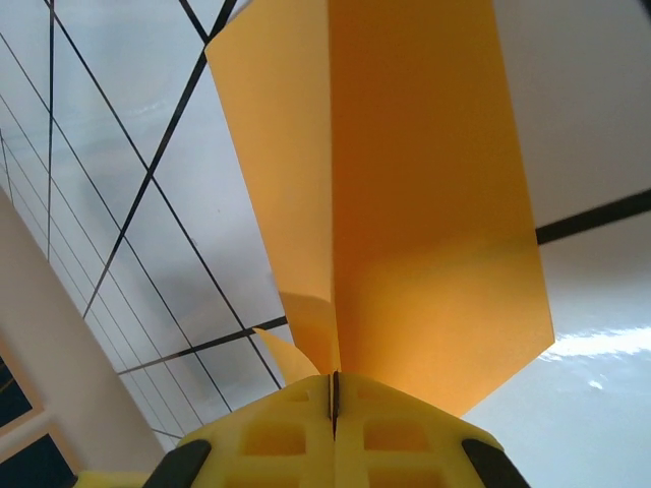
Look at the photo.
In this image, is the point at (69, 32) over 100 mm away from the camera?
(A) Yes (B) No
A
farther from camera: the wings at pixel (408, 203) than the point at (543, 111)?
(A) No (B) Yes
B
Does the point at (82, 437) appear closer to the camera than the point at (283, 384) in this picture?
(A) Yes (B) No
B
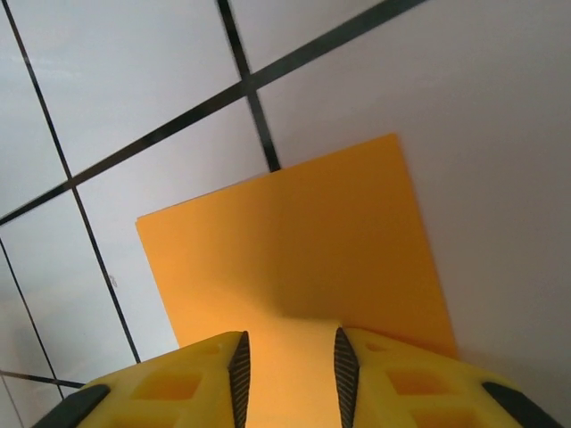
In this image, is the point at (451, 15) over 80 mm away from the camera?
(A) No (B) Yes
A
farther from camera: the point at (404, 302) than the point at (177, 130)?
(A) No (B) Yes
A
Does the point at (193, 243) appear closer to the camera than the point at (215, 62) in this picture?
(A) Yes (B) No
B
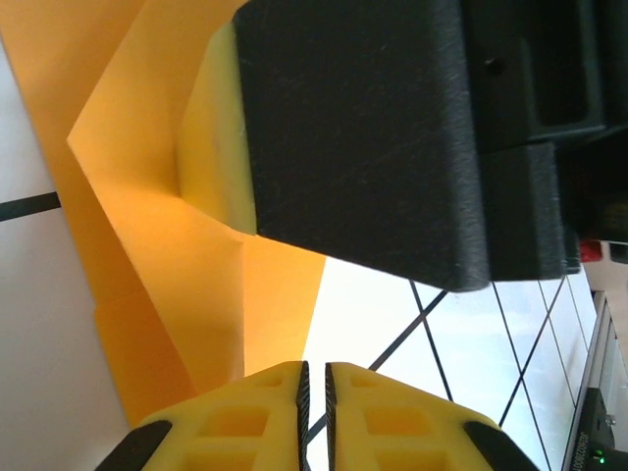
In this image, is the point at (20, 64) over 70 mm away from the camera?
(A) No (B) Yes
B
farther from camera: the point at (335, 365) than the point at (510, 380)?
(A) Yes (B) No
B
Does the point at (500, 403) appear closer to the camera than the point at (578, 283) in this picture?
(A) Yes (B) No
A
